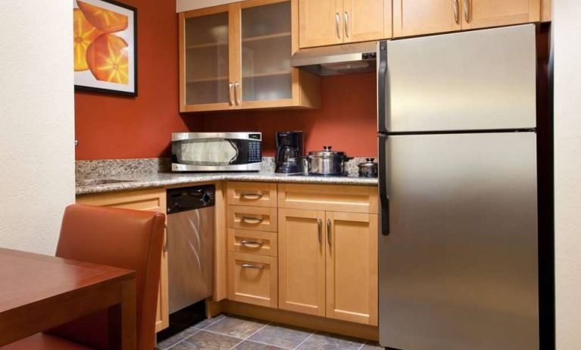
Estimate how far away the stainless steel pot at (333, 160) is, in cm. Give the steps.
Edge pixels: (307, 157), (352, 157)
Physical size ~ 28.2 cm
Apparent size = 352 - 307 = 45 px
Focal length ~ 470 px
Depth = focal length * physical size / apparent size = 470 * 28.2 / 45 = 294.5 cm
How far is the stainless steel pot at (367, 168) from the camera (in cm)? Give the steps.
Edge pixels: (357, 167), (377, 167)
Physical size ~ 11.9 cm
Apparent size = 377 - 357 = 20 px
Depth = focal length * physical size / apparent size = 470 * 11.9 / 20 = 279.6 cm
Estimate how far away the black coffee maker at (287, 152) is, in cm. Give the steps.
Edge pixels: (289, 131), (289, 173)
Physical size ~ 29.0 cm
Apparent size = 173 - 131 = 42 px
Depth = focal length * physical size / apparent size = 470 * 29.0 / 42 = 324.5 cm
